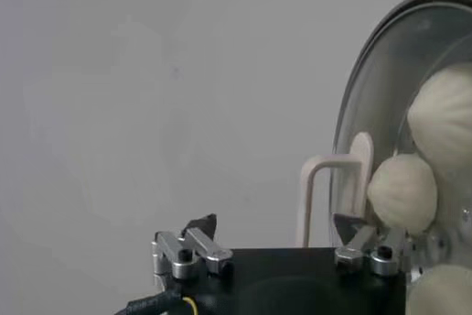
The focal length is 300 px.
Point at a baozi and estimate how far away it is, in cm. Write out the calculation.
Position in the image: (465, 105)
Edges: (462, 64), (462, 167)
Span in the image = 167 - 64 = 103 px
True span: about 7.3 cm
Depth = focal length * true span / span in the image = 300 * 7.3 / 103 = 21.3 cm
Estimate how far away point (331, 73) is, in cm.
52.8
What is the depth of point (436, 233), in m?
0.269
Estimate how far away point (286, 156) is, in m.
0.550
